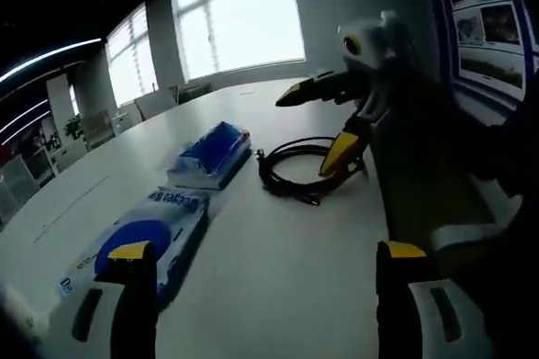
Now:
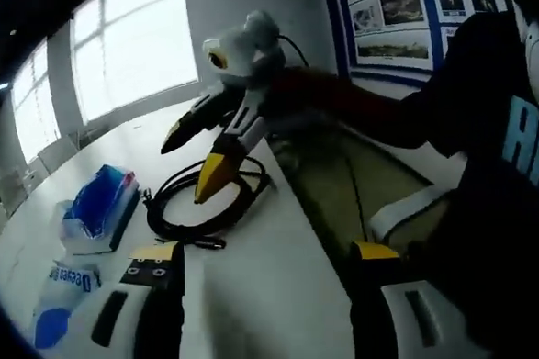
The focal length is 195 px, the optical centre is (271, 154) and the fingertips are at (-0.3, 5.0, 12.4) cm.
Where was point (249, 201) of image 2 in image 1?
[345, 177]
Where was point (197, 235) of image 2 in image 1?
[300, 191]
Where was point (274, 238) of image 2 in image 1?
[357, 210]
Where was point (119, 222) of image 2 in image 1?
[231, 169]
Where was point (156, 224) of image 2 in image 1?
[265, 177]
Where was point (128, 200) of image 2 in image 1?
[240, 154]
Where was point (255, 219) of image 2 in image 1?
[347, 194]
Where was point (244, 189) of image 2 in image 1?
[343, 168]
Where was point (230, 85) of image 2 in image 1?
[354, 69]
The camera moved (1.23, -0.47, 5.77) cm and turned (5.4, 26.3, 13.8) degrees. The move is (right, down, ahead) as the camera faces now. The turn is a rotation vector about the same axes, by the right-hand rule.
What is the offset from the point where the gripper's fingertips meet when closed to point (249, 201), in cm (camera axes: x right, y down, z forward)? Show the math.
In image 1: (345, 177)
Lens distortion: too large to triangulate
Depth by eye ≈ 18.4 cm
Right of the camera = (x - centre x) · depth / focal length = (249 - 271) · 18.4 / 195 = -2.1 cm
Down from the camera = (y - centre y) · depth / focal length = (201 - 154) · 18.4 / 195 = 4.4 cm
Offset = (right, down, depth) - fingertips = (-2.1, 4.4, 18.4) - (-0.3, 5.0, 12.4) = (-1.8, -0.6, 6.0) cm
Would the fingertips close on that exact spot? no
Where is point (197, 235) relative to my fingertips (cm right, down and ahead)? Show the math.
In image 1: (300, 191)
Lens distortion: too large to triangulate
Depth by eye ≈ 15.3 cm
Right of the camera ≈ -6.5 cm
Down from the camera ≈ 7.1 cm
Offset = (right, down, depth) - fingertips = (-6.5, 7.1, 15.3) - (-0.3, 5.0, 12.4) = (-6.2, 2.1, 2.9) cm
Would the fingertips close on that exact spot? no
